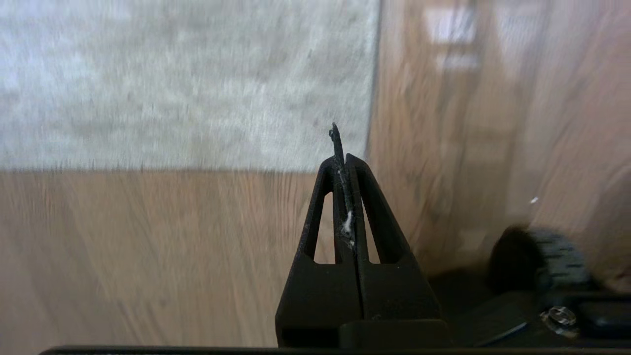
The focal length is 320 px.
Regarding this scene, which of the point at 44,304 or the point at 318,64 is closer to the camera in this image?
the point at 318,64

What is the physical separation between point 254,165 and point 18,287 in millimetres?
588

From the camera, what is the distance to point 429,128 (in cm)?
47.0

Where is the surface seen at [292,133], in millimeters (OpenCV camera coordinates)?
(-34, -70, 455)

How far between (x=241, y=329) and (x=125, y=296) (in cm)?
24.2

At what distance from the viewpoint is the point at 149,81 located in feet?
1.422

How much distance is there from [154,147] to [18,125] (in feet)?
0.674

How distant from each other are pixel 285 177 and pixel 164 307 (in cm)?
39.1

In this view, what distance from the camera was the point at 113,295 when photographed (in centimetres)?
63.8

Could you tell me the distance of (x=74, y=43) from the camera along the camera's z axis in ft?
1.364

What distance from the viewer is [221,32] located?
1.332 ft

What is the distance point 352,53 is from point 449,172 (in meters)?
0.238

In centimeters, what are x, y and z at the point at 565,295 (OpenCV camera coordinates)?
(29.5, 13.2, 37.3)

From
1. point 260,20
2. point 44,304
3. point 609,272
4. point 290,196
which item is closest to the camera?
point 260,20

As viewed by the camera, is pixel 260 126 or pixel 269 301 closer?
pixel 260 126

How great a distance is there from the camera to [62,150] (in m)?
0.487

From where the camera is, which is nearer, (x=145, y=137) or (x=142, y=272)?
(x=145, y=137)

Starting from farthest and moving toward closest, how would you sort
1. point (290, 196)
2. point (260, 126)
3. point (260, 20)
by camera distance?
point (290, 196), point (260, 126), point (260, 20)

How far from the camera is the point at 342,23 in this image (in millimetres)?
400

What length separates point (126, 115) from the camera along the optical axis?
0.455m

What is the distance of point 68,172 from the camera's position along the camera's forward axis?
0.511m

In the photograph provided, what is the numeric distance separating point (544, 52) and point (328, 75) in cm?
29.2

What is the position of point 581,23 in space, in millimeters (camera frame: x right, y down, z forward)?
(342, -206, 407)
